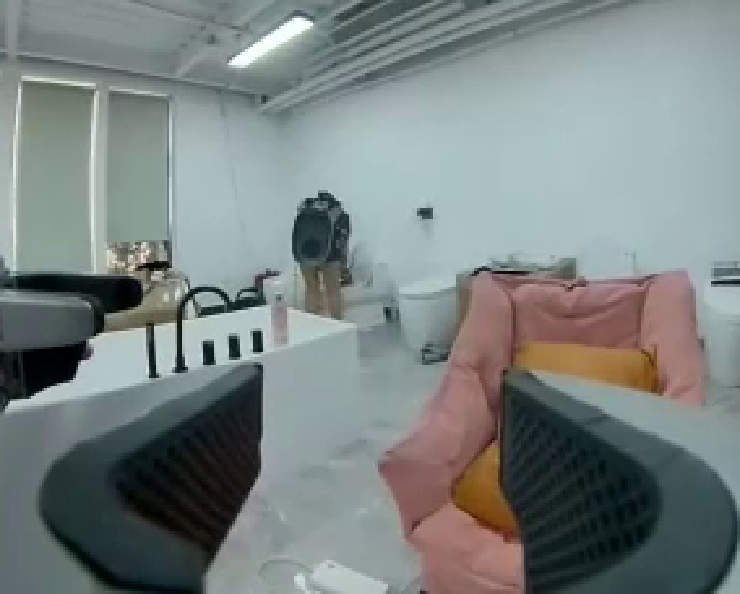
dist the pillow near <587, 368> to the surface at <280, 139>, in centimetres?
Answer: Approximately 485.4 cm
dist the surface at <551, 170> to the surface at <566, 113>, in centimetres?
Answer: Approximately 45.5 cm
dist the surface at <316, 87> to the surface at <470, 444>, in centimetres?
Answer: Approximately 394.2 cm
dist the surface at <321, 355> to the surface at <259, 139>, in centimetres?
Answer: Approximately 387.1 cm
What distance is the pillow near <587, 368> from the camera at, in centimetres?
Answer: Approximately 90.2 cm
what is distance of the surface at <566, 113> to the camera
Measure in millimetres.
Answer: Approximately 2518 mm
